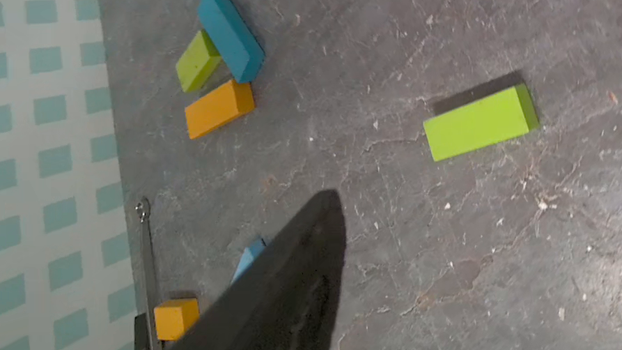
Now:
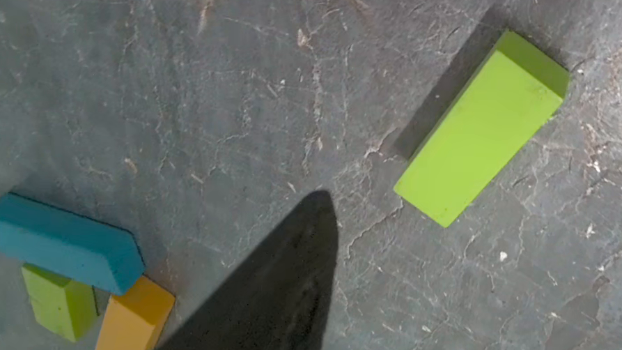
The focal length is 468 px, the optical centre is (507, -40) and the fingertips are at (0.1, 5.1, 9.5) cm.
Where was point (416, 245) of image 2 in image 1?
[407, 168]
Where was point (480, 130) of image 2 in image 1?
[480, 122]
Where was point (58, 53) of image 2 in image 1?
out of view
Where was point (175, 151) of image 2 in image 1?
[326, 29]
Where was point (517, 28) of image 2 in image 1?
[528, 86]
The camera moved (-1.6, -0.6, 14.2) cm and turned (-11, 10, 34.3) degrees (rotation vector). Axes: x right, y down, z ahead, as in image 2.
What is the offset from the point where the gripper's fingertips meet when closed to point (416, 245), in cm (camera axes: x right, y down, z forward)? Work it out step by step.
In image 1: (407, 168)
Lens distortion: small
With the camera's turn undone = (407, 168) rotated by (11, -10, -34.3) degrees = (439, 118)
Shift in y = 118 - 245 = -127 px
Pixels from centre = 118 - (-40) = 158 px
Depth = (focal length × move down - pixels from centre × move ahead) / shift = (468 × (-0.6) - 158 × 14.2) / (-127) = (-280.8 - 2243.6) / (-127) = -2524.4 / (-127) = 19.9 cm
Right of the camera ≈ -3.8 cm
Down from the camera ≈ 11.4 cm
Offset = (right, down, depth) - fingertips = (-3.8, 11.4, 19.9) - (0.1, 5.1, 9.5) = (-3.9, 6.3, 10.4) cm
Between the fingers? no
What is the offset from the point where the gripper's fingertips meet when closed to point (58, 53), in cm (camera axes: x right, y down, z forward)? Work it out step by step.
In image 1: out of view, so can't triangulate
Depth ≈ 21.6 cm
Right of the camera ≈ -20.8 cm
Down from the camera ≈ 4.0 cm
Offset = (right, down, depth) - fingertips = (-20.8, 4.0, 21.6) - (0.1, 5.1, 9.5) = (-20.9, -1.1, 12.1) cm
Between the fingers? no
